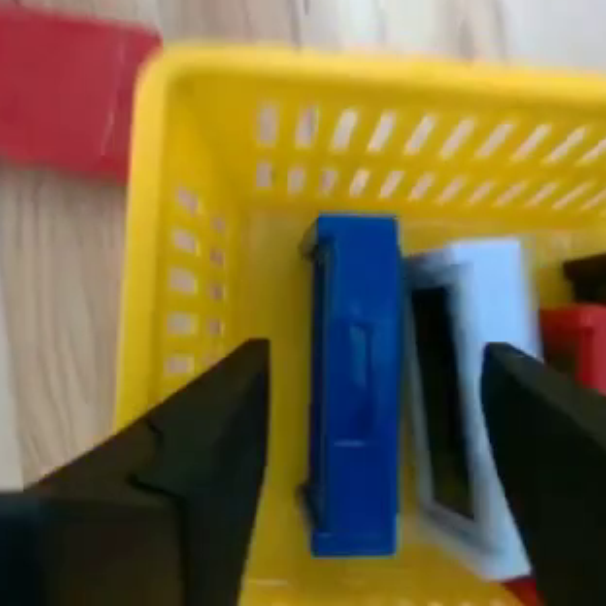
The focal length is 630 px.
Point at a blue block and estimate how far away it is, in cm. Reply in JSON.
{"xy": [350, 245], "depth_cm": 11.0}
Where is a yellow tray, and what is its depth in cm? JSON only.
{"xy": [587, 162], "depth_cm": 12.3}
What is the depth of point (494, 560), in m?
0.11
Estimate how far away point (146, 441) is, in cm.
6.9
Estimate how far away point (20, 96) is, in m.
0.13
